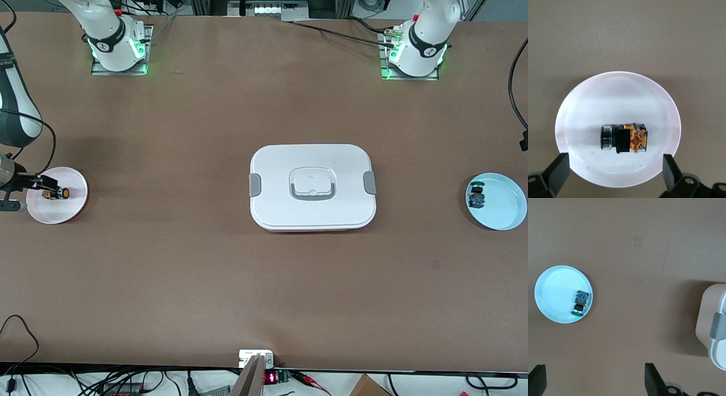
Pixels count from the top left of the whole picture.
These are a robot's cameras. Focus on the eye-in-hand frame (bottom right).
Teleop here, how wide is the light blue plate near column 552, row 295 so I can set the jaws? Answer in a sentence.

The width across the light blue plate near column 552, row 295 works out to 18.2 cm.

